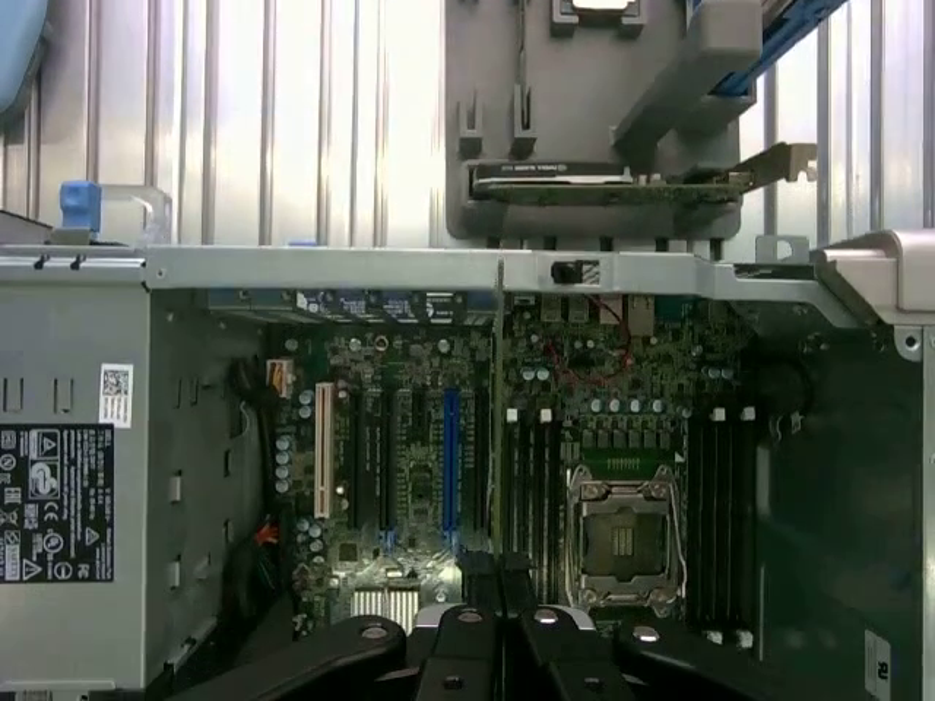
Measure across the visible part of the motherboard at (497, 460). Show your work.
Actual size ~ 27.5 cm
Edge pixels: (275, 471), (691, 451)
Size in the image = sqrt((691 - 275)**2 + (471 - 451)**2) = 416 px
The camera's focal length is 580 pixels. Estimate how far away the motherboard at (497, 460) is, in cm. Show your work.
Depth = focal length * actual size / size in the image = 580 * 27.5 / 416 = 38.3 cm
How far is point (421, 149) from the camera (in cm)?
40.1
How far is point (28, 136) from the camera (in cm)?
39.0
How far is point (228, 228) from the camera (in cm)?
39.6
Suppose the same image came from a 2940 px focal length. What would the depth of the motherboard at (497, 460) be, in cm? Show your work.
Depth = focal length * actual size / size in the image = 2940 * 27.5 / 416 = 194.4 cm
